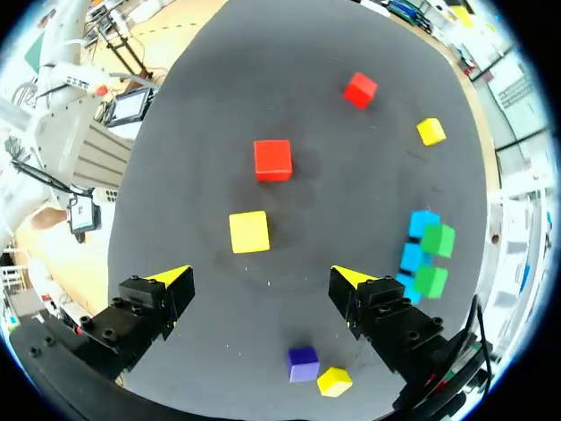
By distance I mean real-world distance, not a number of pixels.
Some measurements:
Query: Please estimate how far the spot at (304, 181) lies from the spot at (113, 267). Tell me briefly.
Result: Estimated: 25.3 cm.
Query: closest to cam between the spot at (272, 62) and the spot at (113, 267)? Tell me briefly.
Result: The spot at (113, 267) is nearer.
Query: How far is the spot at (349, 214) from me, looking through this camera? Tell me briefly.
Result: About 18.6 cm from the camera.
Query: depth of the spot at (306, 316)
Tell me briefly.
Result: Estimated at 17.6 cm.
